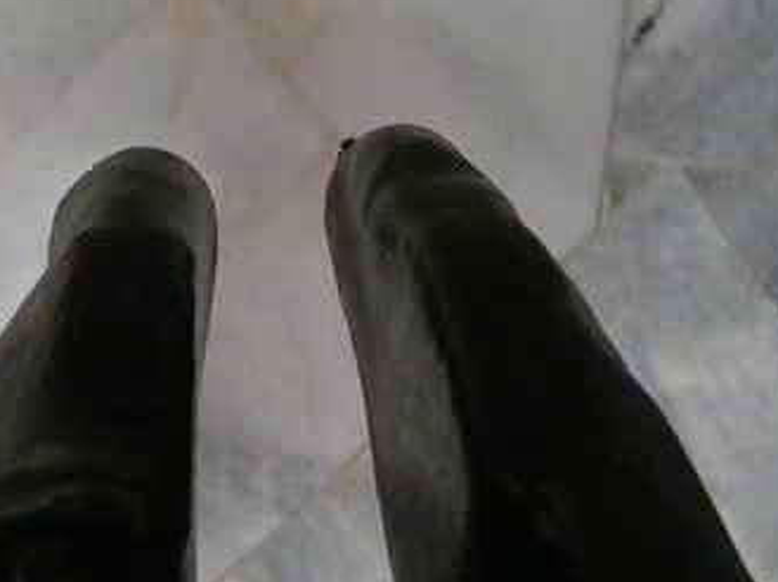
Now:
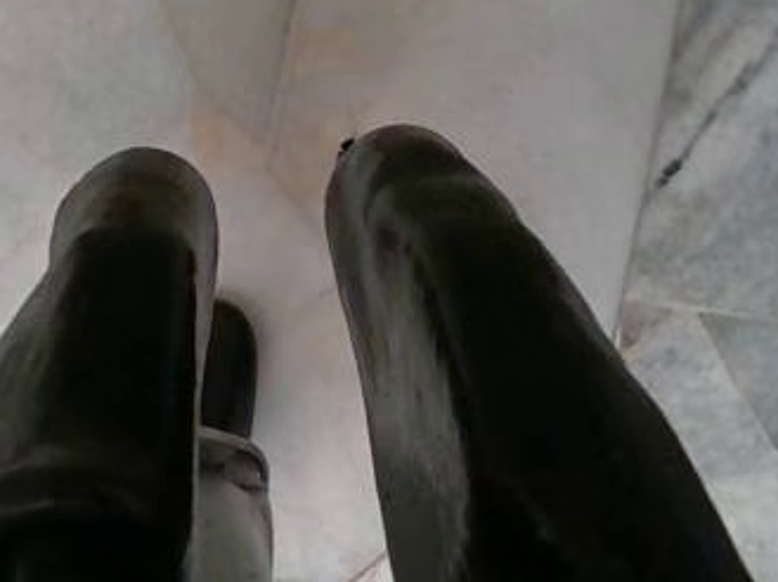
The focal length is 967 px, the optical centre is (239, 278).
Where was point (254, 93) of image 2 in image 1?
out of view
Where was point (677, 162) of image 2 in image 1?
[650, 19]
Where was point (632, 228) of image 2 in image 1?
[611, 86]
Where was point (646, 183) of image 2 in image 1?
[622, 42]
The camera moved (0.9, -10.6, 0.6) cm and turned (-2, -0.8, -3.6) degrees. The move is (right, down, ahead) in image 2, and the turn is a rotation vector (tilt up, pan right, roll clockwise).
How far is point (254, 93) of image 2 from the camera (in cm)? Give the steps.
Same point in image 1: out of view, so can't triangulate
Estimated depth ≈ 63.0 cm
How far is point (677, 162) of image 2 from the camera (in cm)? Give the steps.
Same point in image 1: (650, 19)
Lens distortion: small
Without the rotation = (650, 19) rotated by (2, 0.8, 3.6) degrees = (687, 8)
Shift in y = 8 − 162 = -154 px
Pixels from centre = 8 − 278 = -270 px
Depth = (focal length × move down − pixels from centre × move ahead) / shift = (967 × (-10.6) − (-270) × 0.6) / (-154) = (-10250.2 − (-162)) / (-154) = -10088.2 / (-154) = 65.5 cm
